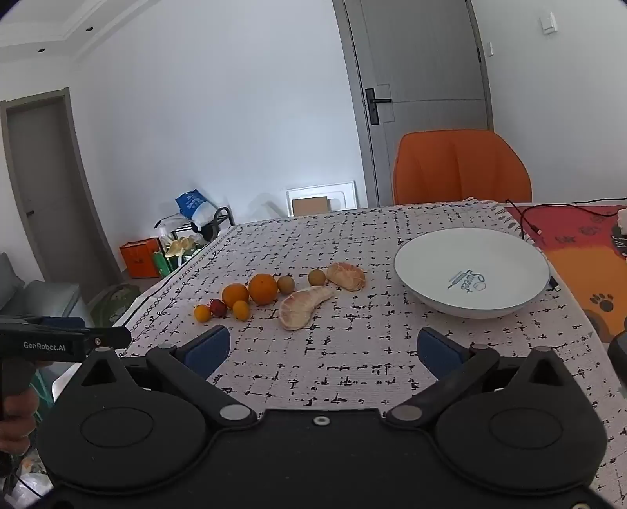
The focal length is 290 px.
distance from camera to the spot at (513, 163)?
Roughly 762 millimetres.
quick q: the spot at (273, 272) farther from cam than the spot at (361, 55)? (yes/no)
No.
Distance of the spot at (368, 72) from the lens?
Roughly 1508 millimetres.
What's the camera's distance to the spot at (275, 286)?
Roughly 399 millimetres.
